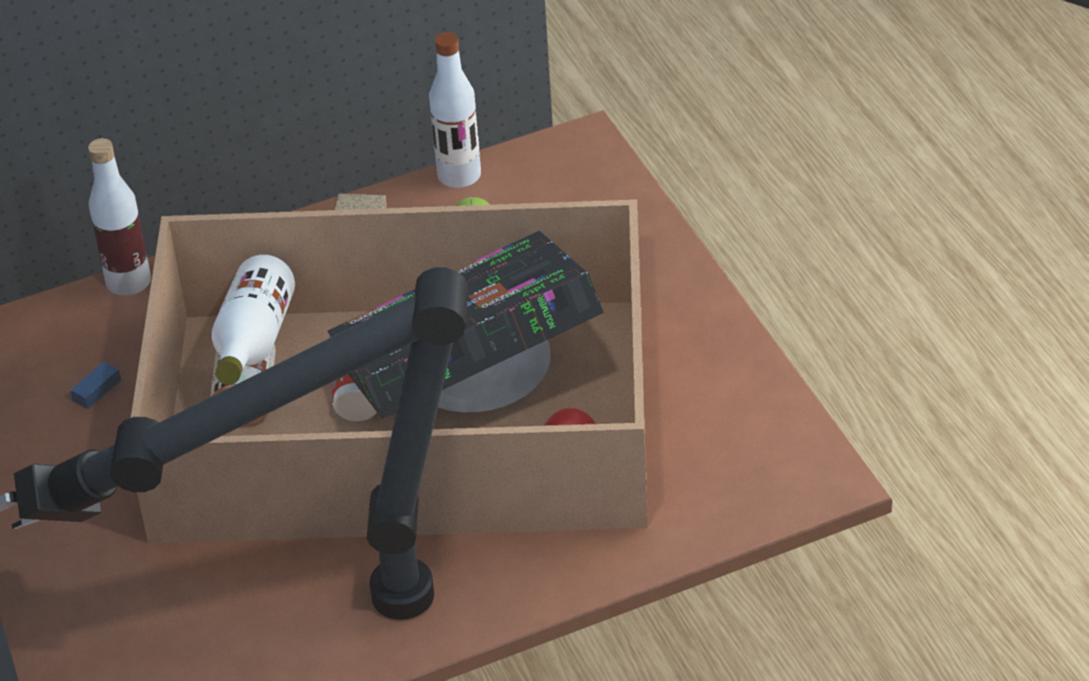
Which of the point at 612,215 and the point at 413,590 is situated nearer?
the point at 413,590

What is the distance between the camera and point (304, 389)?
2973mm

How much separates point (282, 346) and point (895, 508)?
1.136m

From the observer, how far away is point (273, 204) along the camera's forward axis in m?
4.060

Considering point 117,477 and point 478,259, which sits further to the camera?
point 478,259

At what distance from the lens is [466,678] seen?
13.366ft

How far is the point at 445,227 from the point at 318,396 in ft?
0.871

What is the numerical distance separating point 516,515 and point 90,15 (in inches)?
37.14

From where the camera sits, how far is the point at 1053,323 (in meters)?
4.542

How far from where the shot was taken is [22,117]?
3774mm

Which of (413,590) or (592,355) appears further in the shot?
(592,355)

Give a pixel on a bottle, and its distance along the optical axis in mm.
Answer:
(453,117), 3713 mm

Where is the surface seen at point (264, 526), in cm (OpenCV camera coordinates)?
(-33.5, 22.2, 333.6)

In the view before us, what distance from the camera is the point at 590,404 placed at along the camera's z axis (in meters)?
3.484

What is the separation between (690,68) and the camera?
5063 millimetres

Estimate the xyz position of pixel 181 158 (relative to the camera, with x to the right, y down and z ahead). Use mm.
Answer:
(-511, -256, 3934)

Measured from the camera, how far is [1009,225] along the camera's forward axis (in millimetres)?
4718

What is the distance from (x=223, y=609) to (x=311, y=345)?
17.47 inches
